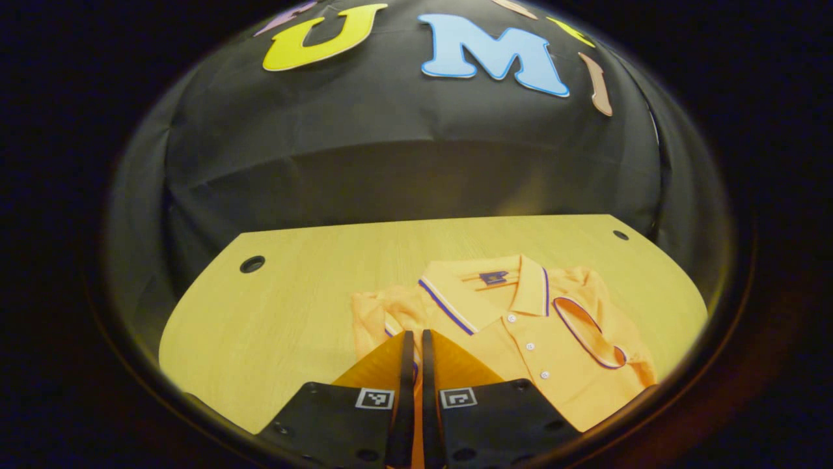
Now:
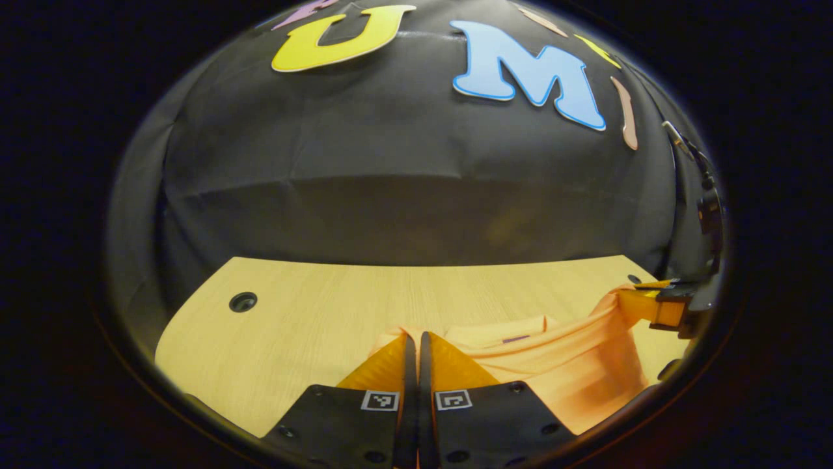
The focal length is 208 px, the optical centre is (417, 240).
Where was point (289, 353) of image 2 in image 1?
[294, 292]
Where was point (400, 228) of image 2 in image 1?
[388, 188]
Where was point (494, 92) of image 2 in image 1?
[458, 71]
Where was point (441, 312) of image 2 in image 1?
[425, 251]
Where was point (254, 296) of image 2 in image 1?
[263, 256]
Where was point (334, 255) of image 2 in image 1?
[332, 219]
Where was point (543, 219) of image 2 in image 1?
[516, 174]
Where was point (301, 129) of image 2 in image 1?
[298, 116]
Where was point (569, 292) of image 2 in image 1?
[548, 237]
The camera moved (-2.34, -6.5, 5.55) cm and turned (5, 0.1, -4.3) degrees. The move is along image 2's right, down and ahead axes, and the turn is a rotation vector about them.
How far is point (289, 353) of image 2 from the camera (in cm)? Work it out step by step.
Same point in image 1: (294, 292)
Lens distortion: too large to triangulate
Depth ≈ 17.8 cm
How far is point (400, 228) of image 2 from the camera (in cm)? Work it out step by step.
Same point in image 1: (388, 188)
Lens distortion: too large to triangulate
Depth ≈ 37.1 cm
